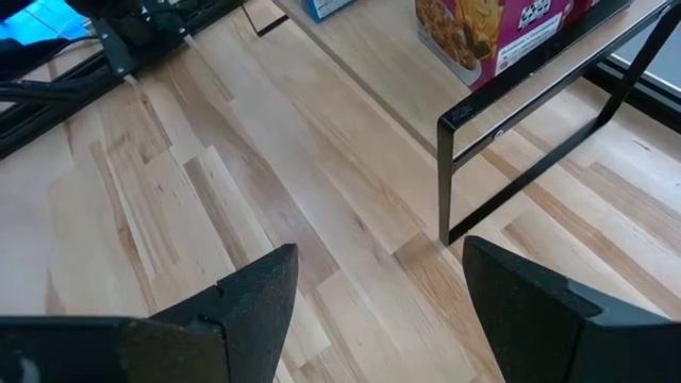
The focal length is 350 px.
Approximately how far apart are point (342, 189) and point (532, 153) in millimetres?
191

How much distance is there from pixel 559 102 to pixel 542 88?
0.194 m

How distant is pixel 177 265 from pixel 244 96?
0.230 m

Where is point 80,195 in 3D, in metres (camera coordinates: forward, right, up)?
(0.445, -0.349, -0.005)

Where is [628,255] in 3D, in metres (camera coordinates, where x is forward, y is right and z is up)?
(0.276, 0.228, -0.052)

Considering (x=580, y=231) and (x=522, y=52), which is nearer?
(x=522, y=52)

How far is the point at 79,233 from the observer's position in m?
0.416

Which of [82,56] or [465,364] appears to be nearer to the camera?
[465,364]

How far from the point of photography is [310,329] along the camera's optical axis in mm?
308

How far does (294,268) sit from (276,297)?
17 mm

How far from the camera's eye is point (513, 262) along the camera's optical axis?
3.28 inches

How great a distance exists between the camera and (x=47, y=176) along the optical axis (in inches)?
18.69

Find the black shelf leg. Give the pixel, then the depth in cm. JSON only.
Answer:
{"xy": [445, 176], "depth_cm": 19.9}

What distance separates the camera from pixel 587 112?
336mm

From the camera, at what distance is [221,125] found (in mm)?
444

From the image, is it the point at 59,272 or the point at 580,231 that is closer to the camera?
the point at 580,231

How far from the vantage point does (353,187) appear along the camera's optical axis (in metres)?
0.362

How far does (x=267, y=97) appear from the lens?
44.8 cm
